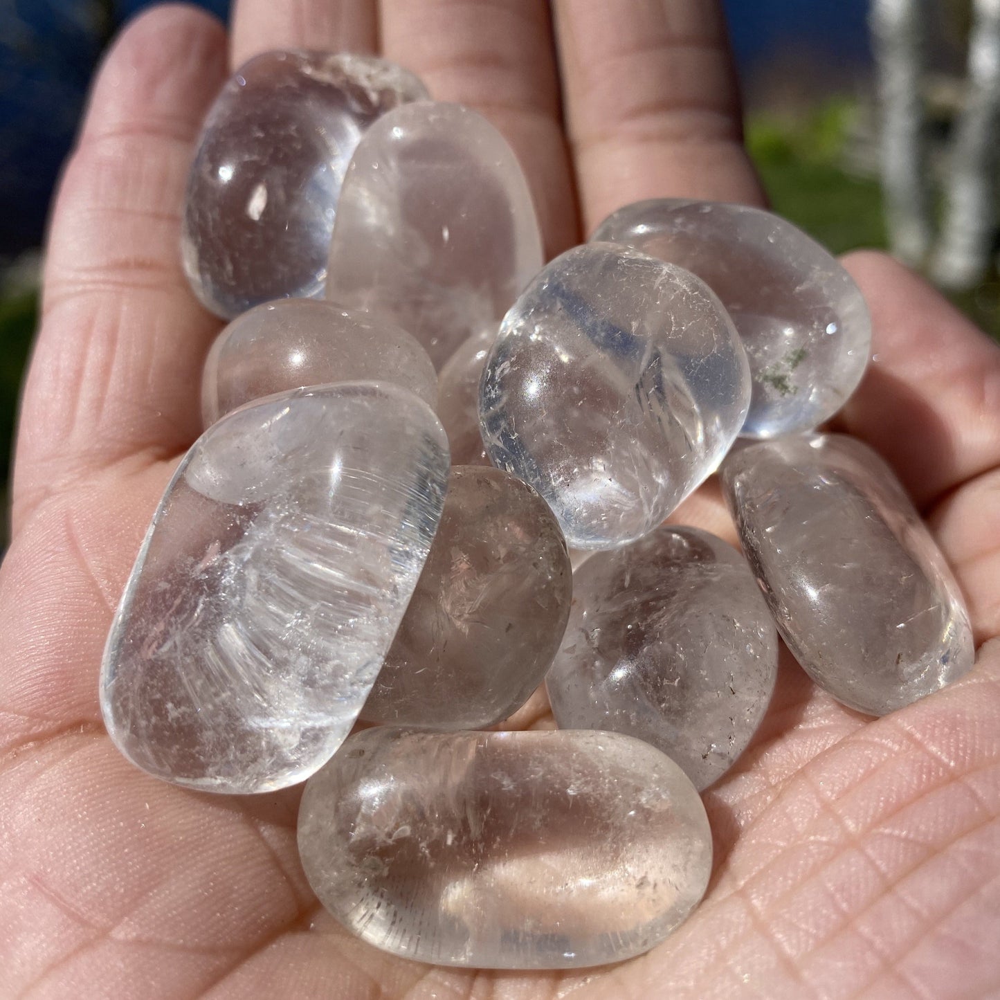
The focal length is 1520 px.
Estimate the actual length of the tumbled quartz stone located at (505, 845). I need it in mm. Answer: The maximum extent of the tumbled quartz stone located at (505, 845) is roughly 38 millimetres.
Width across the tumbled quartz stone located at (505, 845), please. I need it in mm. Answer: The tumbled quartz stone located at (505, 845) has a width of 22 millimetres.
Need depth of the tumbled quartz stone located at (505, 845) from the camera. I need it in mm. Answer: The z-distance from the camera to the tumbled quartz stone located at (505, 845) is 140 millimetres.
